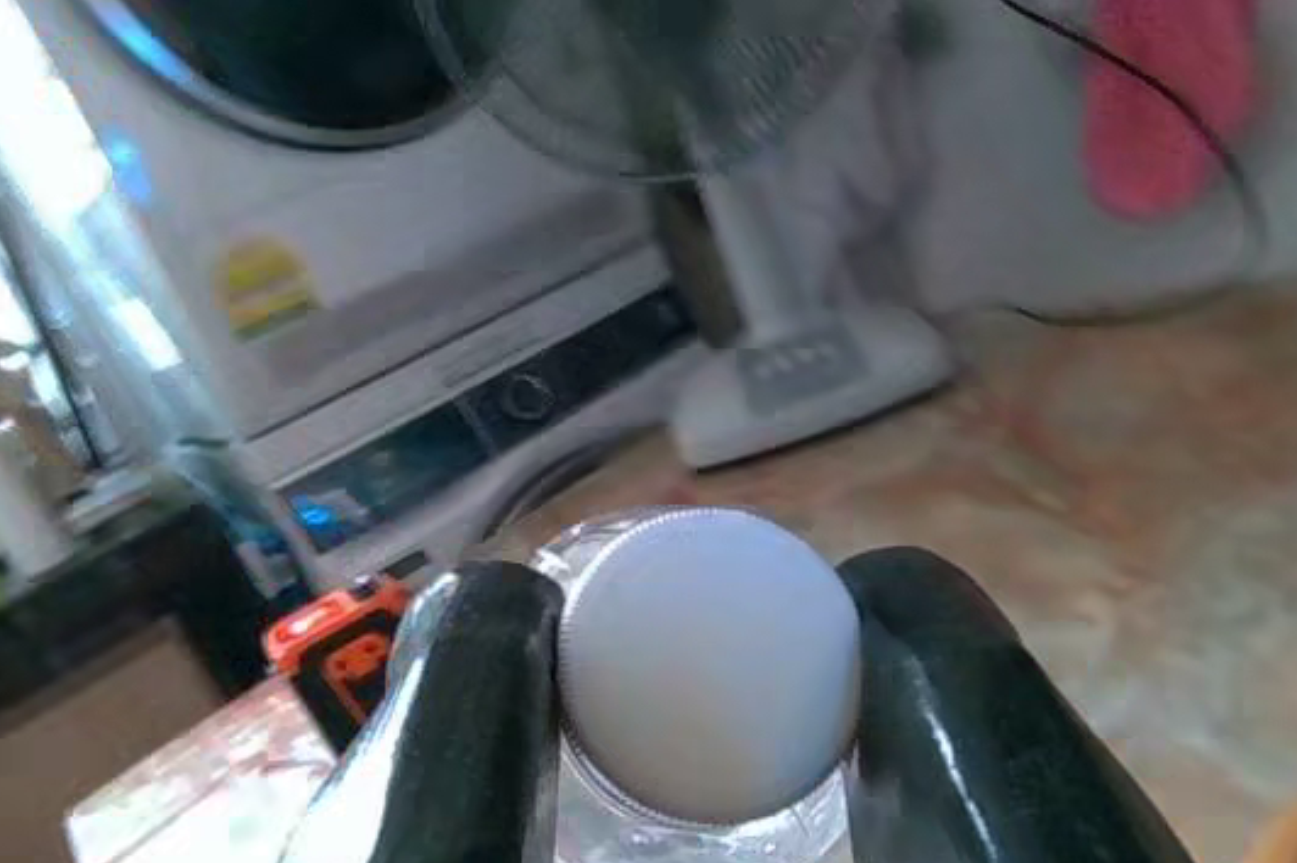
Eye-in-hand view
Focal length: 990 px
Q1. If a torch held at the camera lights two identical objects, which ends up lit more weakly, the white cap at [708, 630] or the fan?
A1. the fan

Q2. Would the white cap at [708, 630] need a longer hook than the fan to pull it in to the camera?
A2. no

